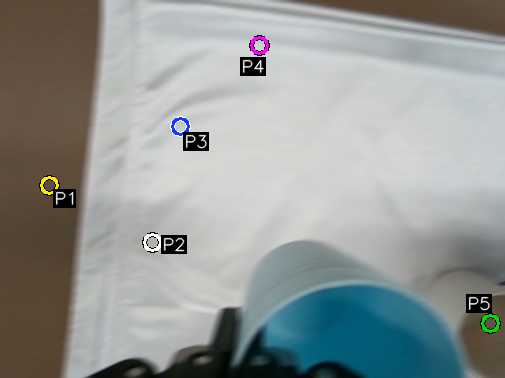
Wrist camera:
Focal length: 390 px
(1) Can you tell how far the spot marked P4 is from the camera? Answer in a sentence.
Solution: It's 433mm away.
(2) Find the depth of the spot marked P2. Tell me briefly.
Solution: About 459mm.
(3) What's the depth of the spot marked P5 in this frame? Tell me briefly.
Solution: Maybe 415mm.
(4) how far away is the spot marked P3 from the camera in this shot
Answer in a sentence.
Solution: It's 446mm away.
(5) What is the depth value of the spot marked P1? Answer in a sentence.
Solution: It's roughly 461mm from the lens.
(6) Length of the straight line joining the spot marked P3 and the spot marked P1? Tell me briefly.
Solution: Best guess: 171mm.
